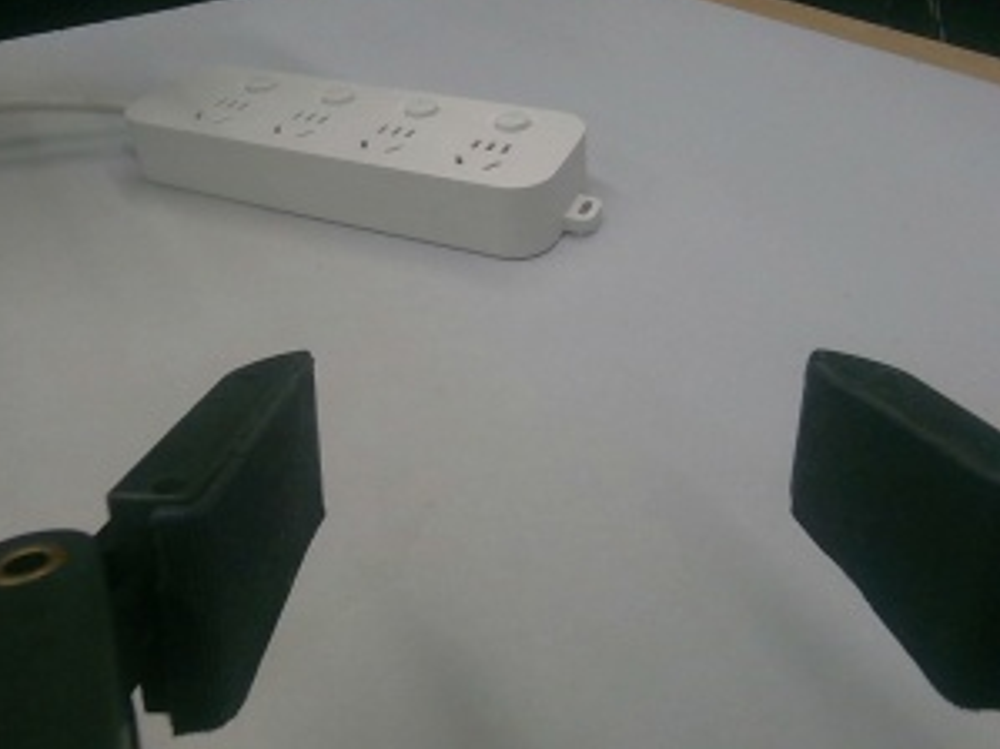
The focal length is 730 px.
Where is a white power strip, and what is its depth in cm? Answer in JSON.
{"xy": [449, 172], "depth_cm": 26.7}
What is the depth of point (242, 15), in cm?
51.0
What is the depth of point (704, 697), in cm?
15.3
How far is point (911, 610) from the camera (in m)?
0.081
